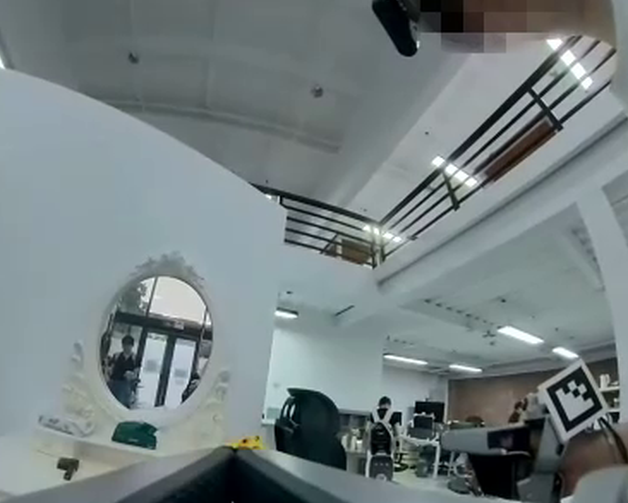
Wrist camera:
1. Give me the depth of the spot at <400, 167>. Answer in centimetres. Round it. Just the number.
556
2. What distance separates the spot at <383, 303> from the camera (centimetres)? Round it. Just the number.
354
3. The spot at <23, 340> is how far from the camera (centimetres)? Round it. Just the number.
56
4. Which is further off, the spot at <249, 88> or the spot at <114, 349>?
spot at <249, 88>
5. Guess how far the spot at <43, 474> is from the lens. Answer in centimetres. Round it. Just the number.
25
